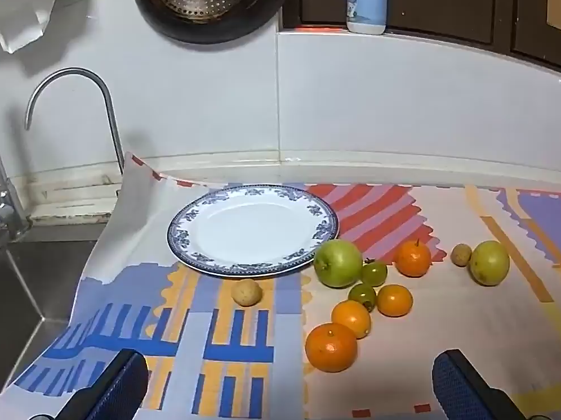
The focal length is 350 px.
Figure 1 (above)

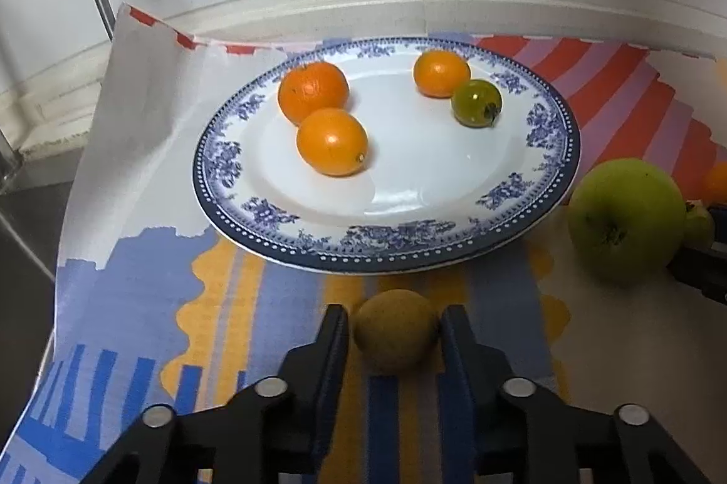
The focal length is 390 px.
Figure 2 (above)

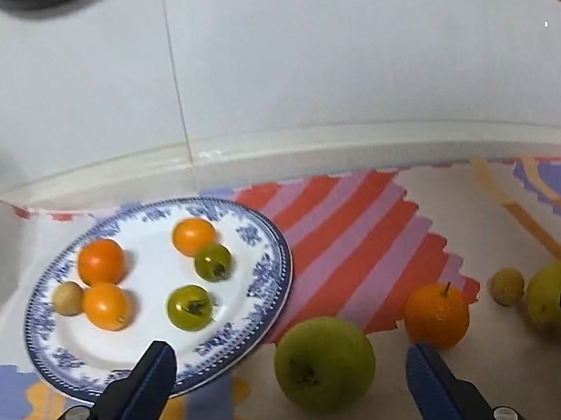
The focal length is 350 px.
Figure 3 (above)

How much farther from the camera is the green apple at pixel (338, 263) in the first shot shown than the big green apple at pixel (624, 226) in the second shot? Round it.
22 cm
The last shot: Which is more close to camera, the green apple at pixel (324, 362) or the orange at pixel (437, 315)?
The green apple
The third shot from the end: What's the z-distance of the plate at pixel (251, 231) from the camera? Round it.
44 cm
